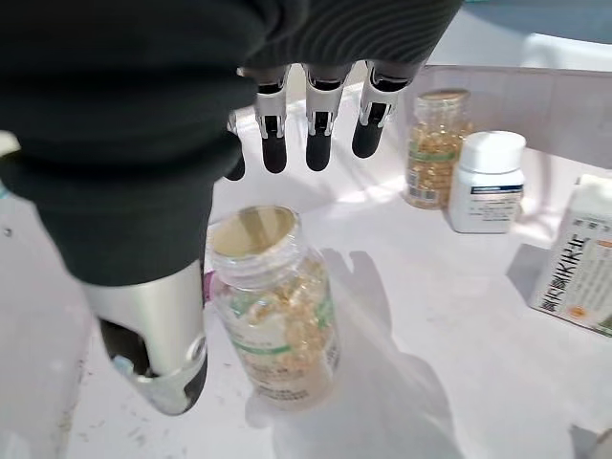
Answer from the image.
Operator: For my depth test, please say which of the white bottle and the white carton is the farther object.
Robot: The white bottle
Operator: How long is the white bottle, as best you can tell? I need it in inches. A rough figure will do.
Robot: 3 inches
